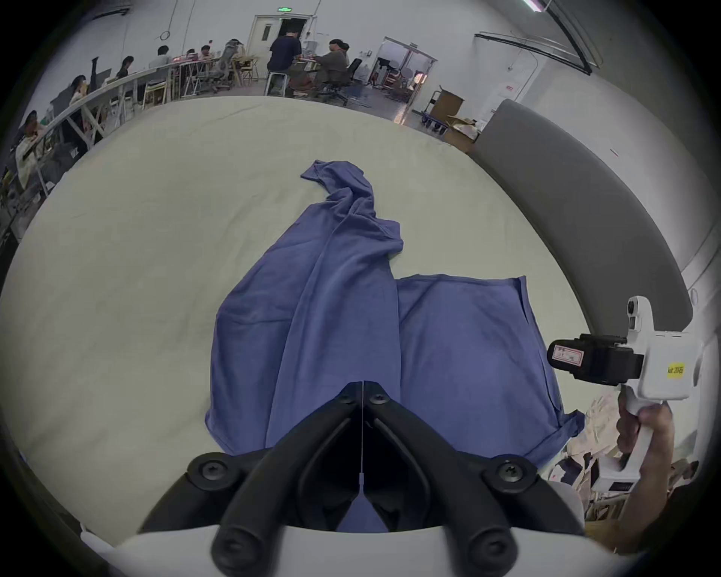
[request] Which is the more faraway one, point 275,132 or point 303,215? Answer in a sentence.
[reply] Point 275,132 is further.
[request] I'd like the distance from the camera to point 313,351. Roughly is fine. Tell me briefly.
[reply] Approximately 19 cm.
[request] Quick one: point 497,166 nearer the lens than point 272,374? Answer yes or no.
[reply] no
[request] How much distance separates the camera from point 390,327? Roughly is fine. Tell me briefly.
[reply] Close to 24 cm.
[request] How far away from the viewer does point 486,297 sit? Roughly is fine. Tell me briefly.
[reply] 34 cm.
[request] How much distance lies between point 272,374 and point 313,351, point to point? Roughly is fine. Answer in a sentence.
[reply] The distance is about 4 cm.
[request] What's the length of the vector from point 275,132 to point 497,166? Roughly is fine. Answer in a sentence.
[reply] It's about 115 cm.
